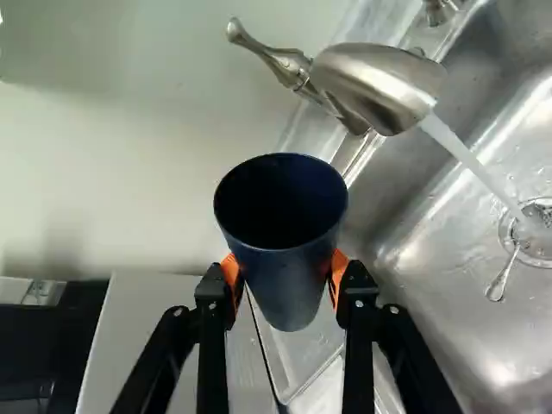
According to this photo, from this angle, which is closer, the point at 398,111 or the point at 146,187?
the point at 398,111

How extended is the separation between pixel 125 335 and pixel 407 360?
0.430 metres

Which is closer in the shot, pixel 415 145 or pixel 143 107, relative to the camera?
pixel 143 107

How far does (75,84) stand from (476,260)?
2.364 ft

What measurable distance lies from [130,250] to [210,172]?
27.2 centimetres

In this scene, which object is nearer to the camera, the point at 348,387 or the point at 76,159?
the point at 348,387

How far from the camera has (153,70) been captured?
317 mm

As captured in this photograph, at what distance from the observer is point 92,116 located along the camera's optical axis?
12.68 inches

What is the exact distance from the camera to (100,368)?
0.958 ft

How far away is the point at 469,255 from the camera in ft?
1.259

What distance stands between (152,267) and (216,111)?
1.386 ft

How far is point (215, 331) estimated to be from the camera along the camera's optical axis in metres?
0.109

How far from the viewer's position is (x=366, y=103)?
0.481 ft

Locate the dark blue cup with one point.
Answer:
(289,289)

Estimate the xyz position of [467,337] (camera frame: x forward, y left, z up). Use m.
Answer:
(0.356, -0.324, -0.215)

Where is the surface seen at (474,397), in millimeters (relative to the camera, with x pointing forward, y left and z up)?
(306, -297, -282)

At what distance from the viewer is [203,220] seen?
0.508 meters

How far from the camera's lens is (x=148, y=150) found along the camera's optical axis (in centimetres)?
37.9
